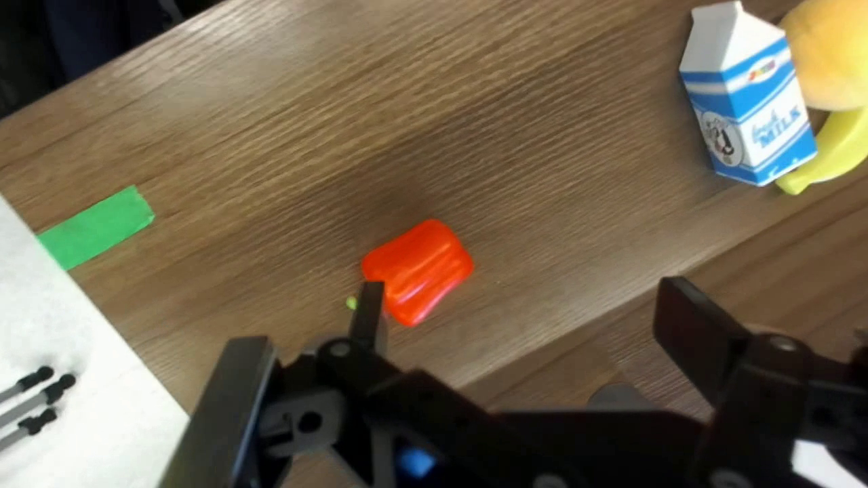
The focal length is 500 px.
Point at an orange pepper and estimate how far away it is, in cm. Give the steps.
Position in the image: (423, 263)
Endpoints: (397, 237), (440, 299)
Span in pixels = √((440 - 397)² + (299 - 237)²) = 75 px
Actual span ≈ 4.3 cm
Depth = focal length · actual span / span in pixels = 500 · 4.3 / 75 = 28.7 cm
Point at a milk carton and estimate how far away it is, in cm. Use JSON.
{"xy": [736, 70], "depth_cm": 24.8}
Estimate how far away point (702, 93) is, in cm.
27.3
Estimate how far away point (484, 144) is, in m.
0.309
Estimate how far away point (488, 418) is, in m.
0.086
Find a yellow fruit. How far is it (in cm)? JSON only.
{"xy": [824, 24], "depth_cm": 25.1}
